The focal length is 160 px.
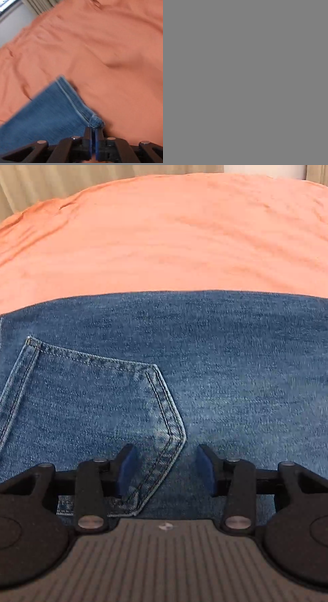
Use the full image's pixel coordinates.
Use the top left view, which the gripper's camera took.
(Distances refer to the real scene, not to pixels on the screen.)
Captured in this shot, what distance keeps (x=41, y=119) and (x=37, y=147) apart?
0.478 feet

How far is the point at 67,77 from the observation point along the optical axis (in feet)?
0.820

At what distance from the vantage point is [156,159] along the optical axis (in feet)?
0.199

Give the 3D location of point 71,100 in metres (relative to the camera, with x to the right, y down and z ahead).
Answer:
(-0.014, 0.026, 0.214)

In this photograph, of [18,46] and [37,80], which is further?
[18,46]

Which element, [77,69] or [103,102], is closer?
[103,102]

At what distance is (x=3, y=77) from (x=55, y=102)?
0.854 feet

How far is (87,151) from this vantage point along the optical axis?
0.089 metres

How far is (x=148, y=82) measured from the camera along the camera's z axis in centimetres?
16.2

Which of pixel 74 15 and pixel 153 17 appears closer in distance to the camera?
pixel 153 17

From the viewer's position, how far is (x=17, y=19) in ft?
4.374

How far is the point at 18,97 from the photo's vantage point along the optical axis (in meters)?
0.287

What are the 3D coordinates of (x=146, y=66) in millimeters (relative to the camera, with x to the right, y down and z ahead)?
(77, -20, 174)

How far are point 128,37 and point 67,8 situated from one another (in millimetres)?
338

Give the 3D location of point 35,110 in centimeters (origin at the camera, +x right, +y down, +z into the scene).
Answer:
(-7.5, 4.4, 23.9)

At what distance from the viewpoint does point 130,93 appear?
0.172 m

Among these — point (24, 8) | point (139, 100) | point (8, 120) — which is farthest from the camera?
point (24, 8)

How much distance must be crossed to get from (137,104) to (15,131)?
197 mm

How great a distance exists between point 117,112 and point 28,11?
4.909 ft

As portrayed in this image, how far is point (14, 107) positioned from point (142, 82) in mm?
232

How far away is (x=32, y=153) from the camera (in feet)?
0.238

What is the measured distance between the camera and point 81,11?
0.394 metres

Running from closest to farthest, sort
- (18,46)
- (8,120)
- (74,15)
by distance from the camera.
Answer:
(8,120) < (74,15) < (18,46)
